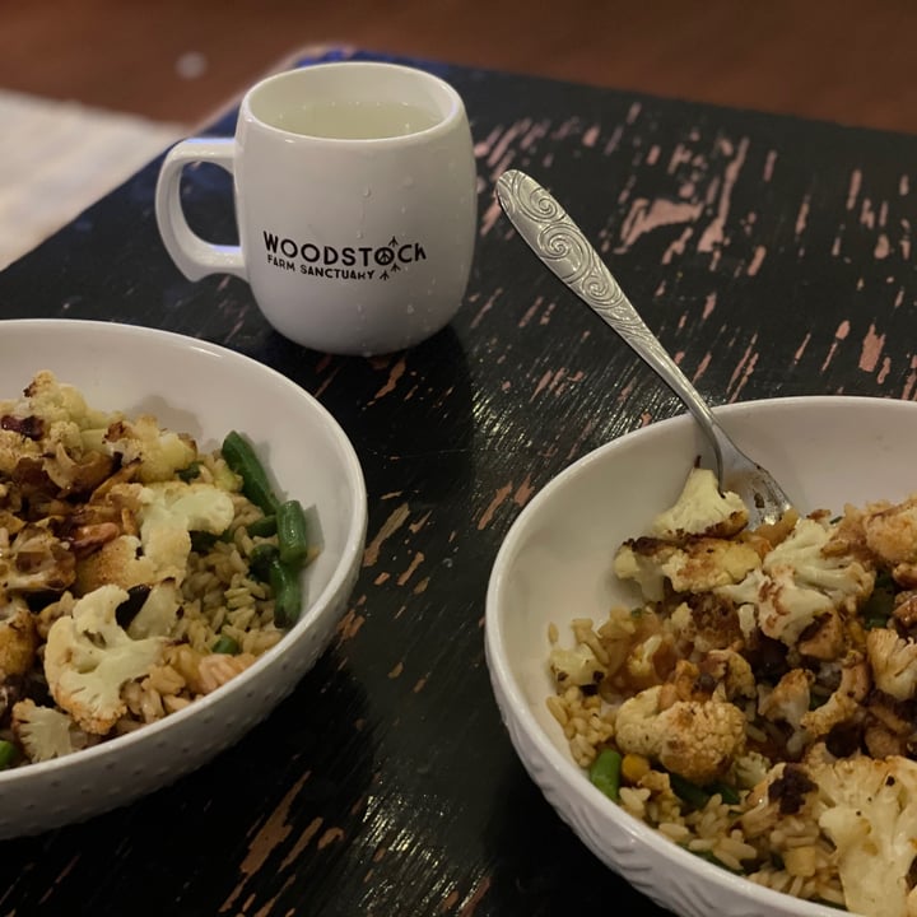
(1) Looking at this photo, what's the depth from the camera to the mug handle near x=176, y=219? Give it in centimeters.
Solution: 67.8 centimeters
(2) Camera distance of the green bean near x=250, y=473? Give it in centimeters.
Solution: 57.3 centimeters
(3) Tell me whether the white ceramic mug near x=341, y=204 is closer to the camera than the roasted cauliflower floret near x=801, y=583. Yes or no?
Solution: no
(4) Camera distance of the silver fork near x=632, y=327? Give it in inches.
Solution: 23.5 inches
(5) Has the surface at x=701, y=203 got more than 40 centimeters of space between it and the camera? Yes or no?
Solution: yes
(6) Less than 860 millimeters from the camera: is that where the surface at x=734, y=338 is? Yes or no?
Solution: yes
